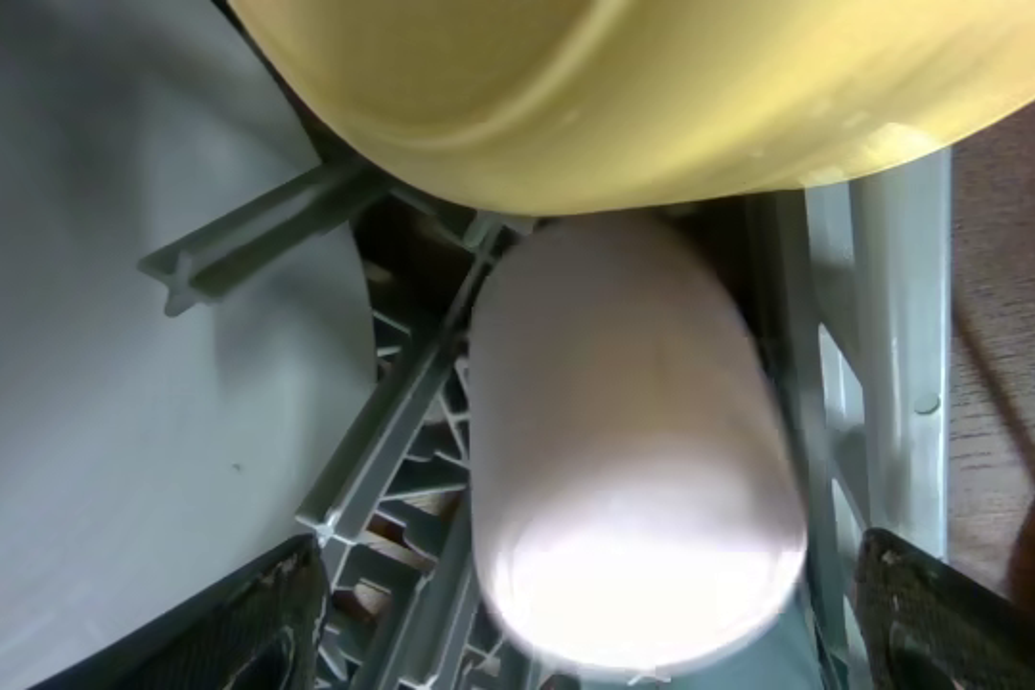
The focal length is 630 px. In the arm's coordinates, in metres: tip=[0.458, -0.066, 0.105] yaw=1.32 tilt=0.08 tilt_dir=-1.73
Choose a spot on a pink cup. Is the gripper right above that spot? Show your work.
Pink cup: pixel (623, 441)
Where the gripper would land: (593, 537)
Gap right in the image ≈ 0.005 m
Gap up in the image ≈ 0.014 m
Image right, in the arm's axes = (cos(yaw), sin(yaw)) = (cos(1.32), sin(1.32)) = (0.248, 0.969)
Image up, in the arm's axes = (-sin(yaw), cos(yaw)) = (-0.969, 0.248)
Move = gap right × image right + gap up × image up = 0.005 × (0.248, 0.969) + 0.014 × (-0.969, 0.248) = (-0.012, 0.008) m
Target = tip + move = (0.458, -0.066) + (-0.012, 0.008) = (0.446, -0.058) m
Length of the move = √((-0.012)² + 0.008²) = 0.014 m
Lined up (within 0.02 m)? 0.014 < 0.02, so yes
